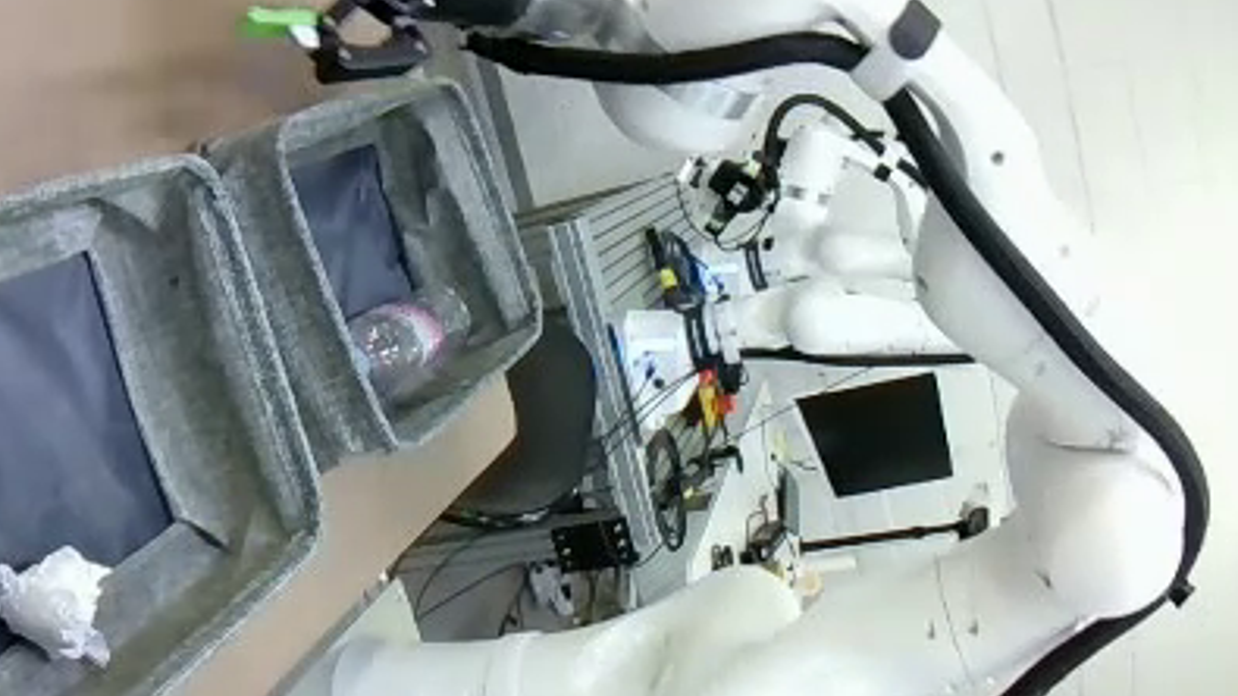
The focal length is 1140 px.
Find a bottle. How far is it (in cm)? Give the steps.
Location: (402, 340)
Opposite edges: (395, 301), (432, 374)
Apparent size = √((432 - 395)² + (374 - 301)²) = 82 px
Real size ≈ 5.9 cm
Depth = focal length · real size / apparent size = 1140 · 5.9 / 82 = 82.0 cm
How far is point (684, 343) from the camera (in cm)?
206.0
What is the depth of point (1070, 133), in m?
3.039
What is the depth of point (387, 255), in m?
0.876
